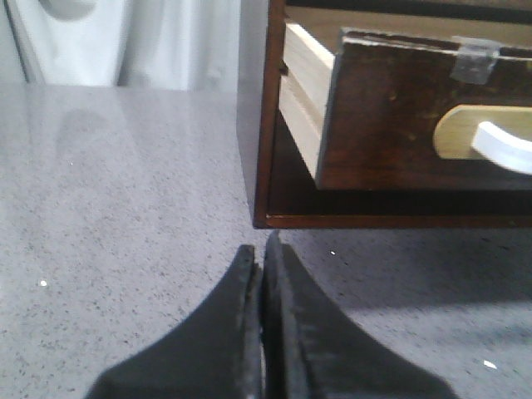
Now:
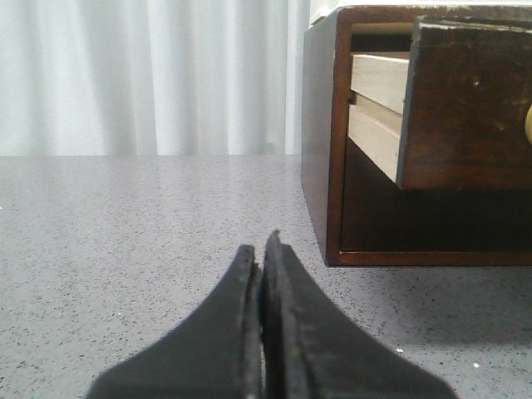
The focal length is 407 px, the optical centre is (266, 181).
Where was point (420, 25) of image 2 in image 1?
[343, 39]
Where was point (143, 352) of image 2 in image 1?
on the gripper
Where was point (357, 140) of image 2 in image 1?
[286, 118]
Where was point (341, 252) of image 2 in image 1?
[268, 216]
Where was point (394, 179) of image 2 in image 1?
[313, 176]
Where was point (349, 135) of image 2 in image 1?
[279, 107]
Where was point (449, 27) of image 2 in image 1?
[371, 44]
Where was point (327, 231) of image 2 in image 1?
[256, 197]
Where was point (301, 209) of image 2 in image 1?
[234, 162]
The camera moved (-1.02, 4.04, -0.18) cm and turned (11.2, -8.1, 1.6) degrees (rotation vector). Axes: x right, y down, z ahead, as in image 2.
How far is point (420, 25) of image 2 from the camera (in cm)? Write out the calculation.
Match in image 1: (343, 39)
Lens distortion: small
With the camera's turn undone = (343, 39) rotated by (-11.2, 8.1, -1.6) degrees = (397, 117)
Disparity in y = 117 - 25 = 92 px
Pixels from centre = 117 - 181 = -64 px
Depth = (focal length × move down - pixels from centre × move ahead) / disparity = (407 × 4.04 - (-64) × (-0.18)) / 92 = (1644.28 - 11.52) / 92 = 1632.76 / 92 = 17.7 cm
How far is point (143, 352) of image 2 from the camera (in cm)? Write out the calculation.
Match in image 1: it moves with the camera, so can't triangulate
Depth ≈ 6.5 cm
